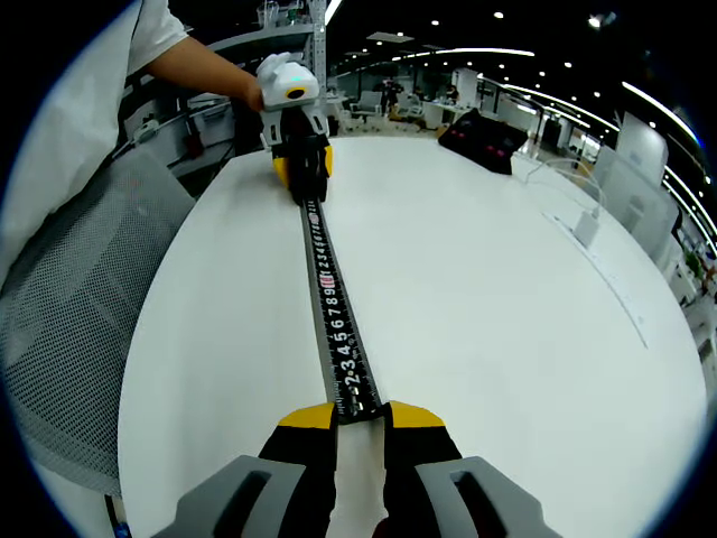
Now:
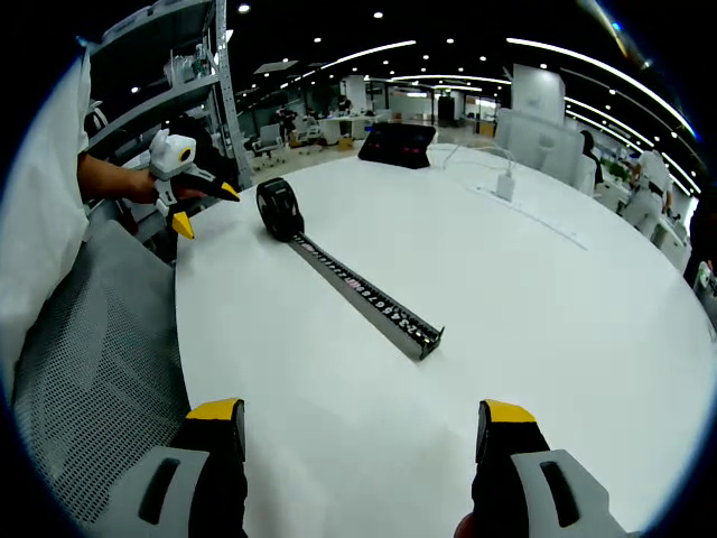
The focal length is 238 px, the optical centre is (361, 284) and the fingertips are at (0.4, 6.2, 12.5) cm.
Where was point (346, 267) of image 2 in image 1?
[335, 257]
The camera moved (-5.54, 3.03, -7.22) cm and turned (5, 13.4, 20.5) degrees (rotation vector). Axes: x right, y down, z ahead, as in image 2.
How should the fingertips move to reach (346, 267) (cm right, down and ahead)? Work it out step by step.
Match in image 1: (335, 257)
Lens distortion: small
Without the rotation = (335, 257) rotated by (-5, -13.4, -20.5) degrees = (273, 298)
Parallax in x = 273 - 346 = -73 px
Pixels from centre = 273 - 361 = -88 px
Depth = (focal length * move right - pixels from centre * move ahead) / parallax = (238 * (-5.54) - (-88) * (-7.22)) / (-73) = (-1318.52 - 635.36) / (-73) = -1953.88 / (-73) = 26.8 cm
Right of the camera = (x - centre x) * depth / focal length = (346 - 361) * 26.8 / 238 = -1.7 cm
Down from the camera = (y - centre y) * depth / focal length = (267 - 284) * 26.8 / 238 = -1.9 cm
Offset = (right, down, depth) - fingertips = (-1.7, -1.9, 26.8) - (0.4, 6.2, 12.5) = (-2.1, -8.1, 14.3) cm
Between the fingers? no
